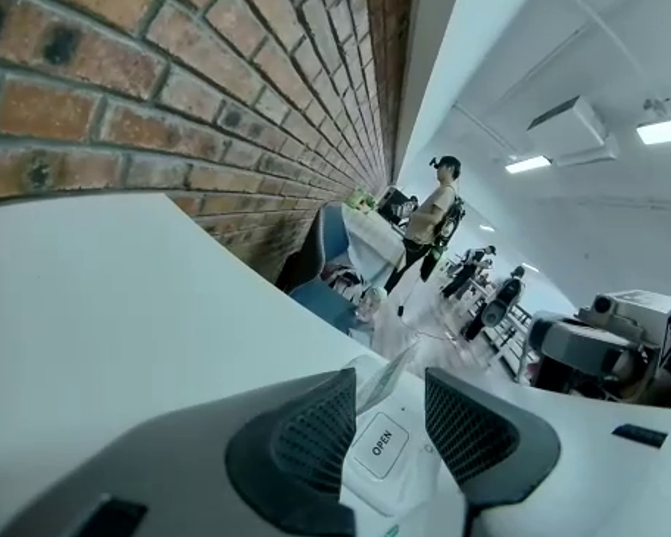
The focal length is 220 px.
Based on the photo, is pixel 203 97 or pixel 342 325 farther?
pixel 342 325

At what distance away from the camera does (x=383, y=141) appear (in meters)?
1.486

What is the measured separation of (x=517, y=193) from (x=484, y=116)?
1.850 meters

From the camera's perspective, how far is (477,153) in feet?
11.843

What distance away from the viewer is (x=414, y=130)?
1303mm

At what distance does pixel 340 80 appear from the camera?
0.514m

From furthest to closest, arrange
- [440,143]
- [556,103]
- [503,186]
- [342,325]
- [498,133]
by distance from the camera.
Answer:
[440,143], [503,186], [498,133], [556,103], [342,325]

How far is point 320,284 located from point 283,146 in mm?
747

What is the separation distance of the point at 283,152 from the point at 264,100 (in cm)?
19.7

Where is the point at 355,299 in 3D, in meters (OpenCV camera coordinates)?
(0.131, 0.211, 1.509)

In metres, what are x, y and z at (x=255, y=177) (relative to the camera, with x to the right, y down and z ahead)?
(-0.210, -0.227, 0.546)

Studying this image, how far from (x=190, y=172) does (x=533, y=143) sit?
143.10 inches

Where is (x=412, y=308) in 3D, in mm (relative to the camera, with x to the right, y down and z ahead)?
(1050, 562, 2922)

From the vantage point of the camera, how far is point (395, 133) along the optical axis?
1592 mm

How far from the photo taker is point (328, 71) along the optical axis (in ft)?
1.466

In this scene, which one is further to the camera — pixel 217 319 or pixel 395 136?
pixel 395 136

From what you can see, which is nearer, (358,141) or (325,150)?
(325,150)

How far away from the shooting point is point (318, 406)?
0.246ft

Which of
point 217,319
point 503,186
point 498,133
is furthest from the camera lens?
point 503,186

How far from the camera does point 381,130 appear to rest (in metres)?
1.237

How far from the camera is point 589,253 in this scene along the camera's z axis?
2979mm

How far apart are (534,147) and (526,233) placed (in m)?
2.180

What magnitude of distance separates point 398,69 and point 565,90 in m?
2.420
